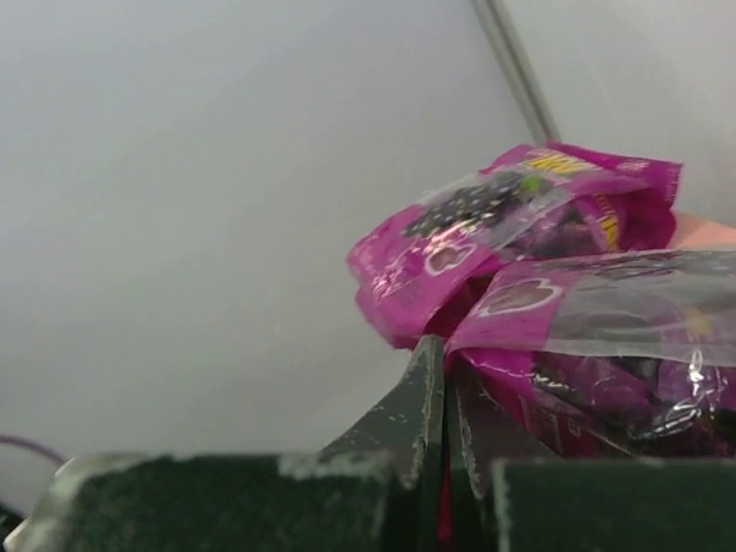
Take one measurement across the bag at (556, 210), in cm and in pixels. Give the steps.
True size ~ 19.7 cm
Edges: (358, 293), (670, 163)
Apparent size = sqrt((670 - 358)**2 + (293 - 163)**2) = 338 px
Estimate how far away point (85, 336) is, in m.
0.79
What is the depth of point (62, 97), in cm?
66.4
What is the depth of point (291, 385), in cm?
90.7
